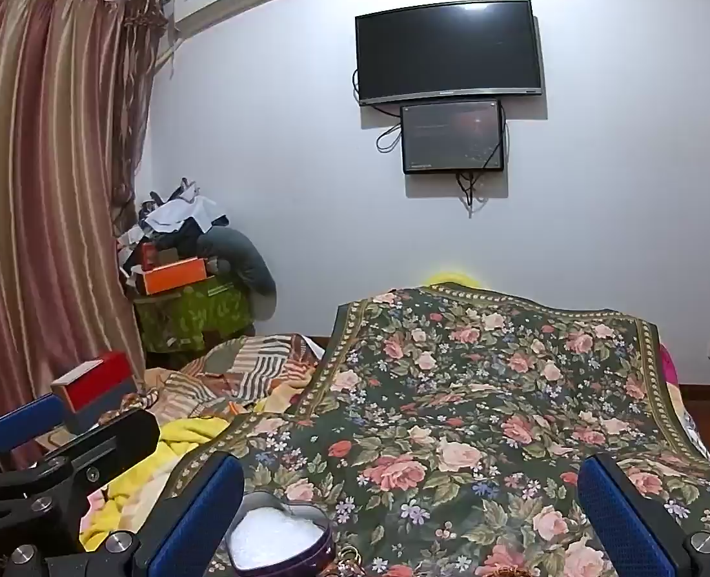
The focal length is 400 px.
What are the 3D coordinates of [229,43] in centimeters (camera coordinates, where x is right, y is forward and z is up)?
(-69.9, 176.4, 131.7)

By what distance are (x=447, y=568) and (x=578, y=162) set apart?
151.0 cm

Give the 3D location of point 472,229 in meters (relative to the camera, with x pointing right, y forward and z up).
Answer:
(0.466, 1.561, 0.247)

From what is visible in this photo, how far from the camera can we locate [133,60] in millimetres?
1765

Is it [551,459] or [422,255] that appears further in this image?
[422,255]

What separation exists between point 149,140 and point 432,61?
1.673 metres

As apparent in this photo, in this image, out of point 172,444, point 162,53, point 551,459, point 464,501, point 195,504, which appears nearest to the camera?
point 195,504

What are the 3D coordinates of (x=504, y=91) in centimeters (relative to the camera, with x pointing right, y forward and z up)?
(53.3, 131.5, 77.0)

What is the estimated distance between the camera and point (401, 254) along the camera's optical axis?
5.574 feet

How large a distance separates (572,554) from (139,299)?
1864mm

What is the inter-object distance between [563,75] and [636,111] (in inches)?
12.67

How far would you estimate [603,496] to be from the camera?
8.2 centimetres

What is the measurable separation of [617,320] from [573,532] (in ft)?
2.252

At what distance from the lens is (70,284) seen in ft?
5.045

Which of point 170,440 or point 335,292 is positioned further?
point 335,292

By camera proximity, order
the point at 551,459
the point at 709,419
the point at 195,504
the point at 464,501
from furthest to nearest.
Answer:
the point at 709,419 → the point at 551,459 → the point at 464,501 → the point at 195,504

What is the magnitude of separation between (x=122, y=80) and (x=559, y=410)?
2.461 metres

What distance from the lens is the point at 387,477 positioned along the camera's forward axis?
1.218 ft

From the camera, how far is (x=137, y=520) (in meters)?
0.384

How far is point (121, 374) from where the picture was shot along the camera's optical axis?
116.4 centimetres

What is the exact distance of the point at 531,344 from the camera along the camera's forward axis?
0.764 meters

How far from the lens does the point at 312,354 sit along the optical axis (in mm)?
1201

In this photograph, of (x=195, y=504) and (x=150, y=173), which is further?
(x=150, y=173)
